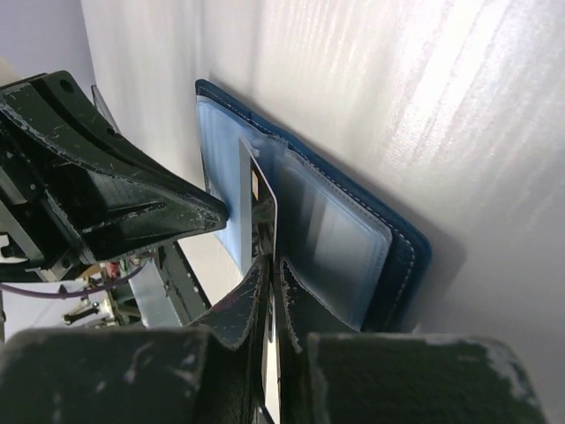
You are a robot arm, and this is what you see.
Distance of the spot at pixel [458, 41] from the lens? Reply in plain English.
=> I'd estimate 77 mm.
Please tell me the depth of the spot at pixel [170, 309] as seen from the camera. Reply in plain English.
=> It's 484 mm away.
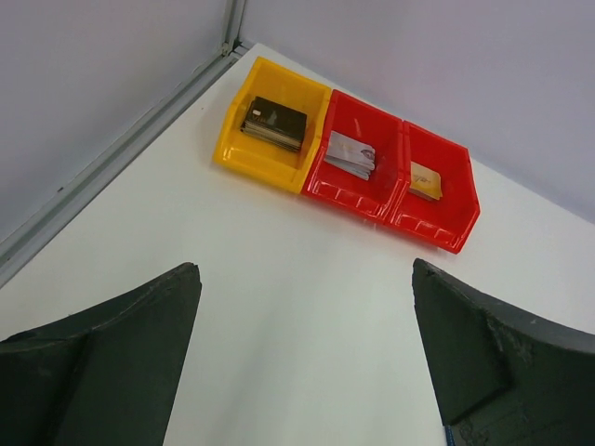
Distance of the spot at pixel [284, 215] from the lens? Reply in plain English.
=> I'd estimate 478 mm.
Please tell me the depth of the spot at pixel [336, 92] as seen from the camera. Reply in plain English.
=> It's 539 mm away.
